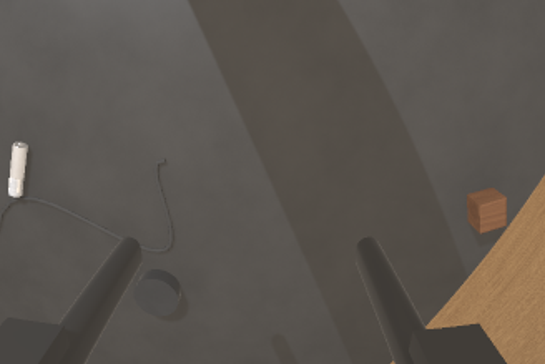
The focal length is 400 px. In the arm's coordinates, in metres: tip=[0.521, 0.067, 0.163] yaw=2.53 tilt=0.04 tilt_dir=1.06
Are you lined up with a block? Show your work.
Block: pixel (487, 209)
Going straight down, the gripper lands at: (256, 153)
Offset right in the image ≈ 0.199 m
Offset up in the image ≈ -0.042 m
Image right, in the arm's axes = (cos(yaw), sin(yaw)) = (cos(2.53), sin(2.53)) = (-0.819, 0.574)
Image up, in the arm's axes = (-sin(yaw), cos(yaw)) = (-0.574, -0.819)
Move = offset right * image right + offset up * image up = 0.199 * (-0.819, 0.574) + (-0.042) * (-0.574, -0.819) = (-0.139, 0.149) m
Target = tip + move = (0.521, 0.067) + (-0.139, 0.149) = (0.382, 0.216) m
Length of the move = sqrt((-0.139)^2 + 0.149^2) = 0.204 m
Lined up (within 0.02 m)? 0.204 >= 0.02, so no
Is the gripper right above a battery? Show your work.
Battery: pixel (17, 170)
Going straight down, the gripper lands at: (256, 153)
Offset right in the image ≈ -0.217 m
Offset up in the image ≈ -0.007 m
Image right, in the arm's axes = (cos(yaw), sin(yaw)) = (cos(2.53), sin(2.53)) = (-0.819, 0.574)
Image up, in the arm's axes = (-sin(yaw), cos(yaw)) = (-0.574, -0.819)
Move = offset right * image right + offset up * image up = -0.217 * (-0.819, 0.574) + (-0.007) * (-0.574, -0.819) = (0.182, -0.119) m
Target = tip + move = (0.521, 0.067) + (0.182, -0.119) = (0.703, -0.052) m
Length of the move = sqrt(0.182^2 + (-0.119)^2) = 0.217 m
Lined up (within 0.02 m)? 0.217 >= 0.02, so no
